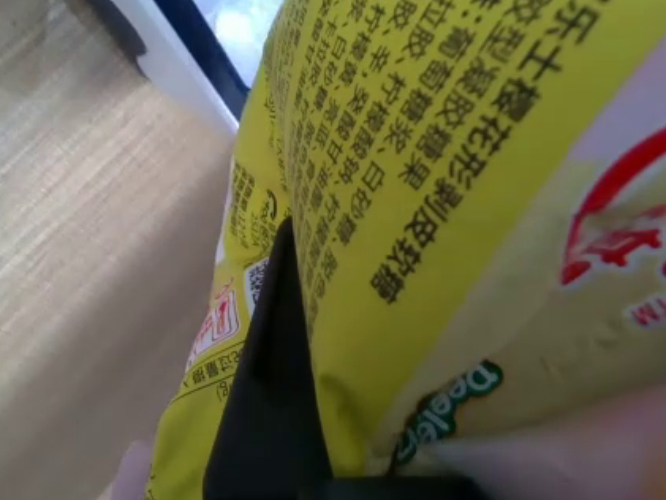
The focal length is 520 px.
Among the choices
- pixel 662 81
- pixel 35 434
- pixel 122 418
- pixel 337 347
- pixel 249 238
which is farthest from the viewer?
pixel 122 418

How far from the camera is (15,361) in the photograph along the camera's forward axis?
10.60 inches

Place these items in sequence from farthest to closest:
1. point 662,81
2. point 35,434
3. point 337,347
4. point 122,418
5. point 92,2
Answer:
1. point 122,418
2. point 35,434
3. point 92,2
4. point 337,347
5. point 662,81

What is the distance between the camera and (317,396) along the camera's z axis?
74 mm

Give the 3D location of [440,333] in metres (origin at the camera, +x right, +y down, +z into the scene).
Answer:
(0.013, 0.010, 0.062)

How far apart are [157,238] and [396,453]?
0.854ft

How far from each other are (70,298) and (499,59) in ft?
0.908

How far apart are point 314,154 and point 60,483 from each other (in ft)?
1.380

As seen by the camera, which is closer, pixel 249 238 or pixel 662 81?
pixel 662 81

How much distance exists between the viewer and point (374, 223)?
0.214ft

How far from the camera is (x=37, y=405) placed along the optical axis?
11.96 inches

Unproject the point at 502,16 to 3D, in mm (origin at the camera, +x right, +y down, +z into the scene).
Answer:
(18, -24, 55)

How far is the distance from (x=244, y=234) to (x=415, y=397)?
0.066 metres

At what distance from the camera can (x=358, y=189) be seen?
0.220ft

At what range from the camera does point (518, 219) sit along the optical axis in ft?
0.181

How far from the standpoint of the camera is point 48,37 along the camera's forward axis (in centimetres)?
18.9

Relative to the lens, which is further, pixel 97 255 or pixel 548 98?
pixel 97 255

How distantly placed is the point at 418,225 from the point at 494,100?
0.016 metres

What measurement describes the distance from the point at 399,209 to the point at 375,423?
29mm

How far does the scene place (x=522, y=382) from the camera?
0.063 m

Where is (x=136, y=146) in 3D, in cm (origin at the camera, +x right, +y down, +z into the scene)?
(-9.8, -5.2, 25.1)

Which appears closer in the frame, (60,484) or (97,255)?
(97,255)

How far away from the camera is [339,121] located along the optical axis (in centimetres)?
7.1
